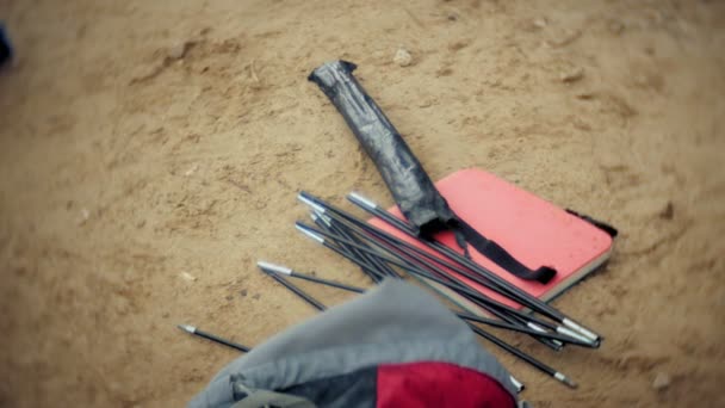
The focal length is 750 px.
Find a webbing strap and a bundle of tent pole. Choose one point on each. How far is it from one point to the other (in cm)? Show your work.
Webbing strap: at (500, 254), depth: about 88.6 cm
Bundle of tent pole: at (429, 274), depth: about 89.0 cm
Difference in the image plane: about 8.6 cm
Depth difference = 89.0 - 88.6 = 0.4 cm
Total distance = sqrt(difference in the image plane^2 + depth difference^2) = sqrt(8.6^2 + 0.4^2) = 8.6 cm
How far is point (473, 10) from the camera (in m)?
1.268
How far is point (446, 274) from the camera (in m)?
0.881
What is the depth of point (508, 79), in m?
1.137
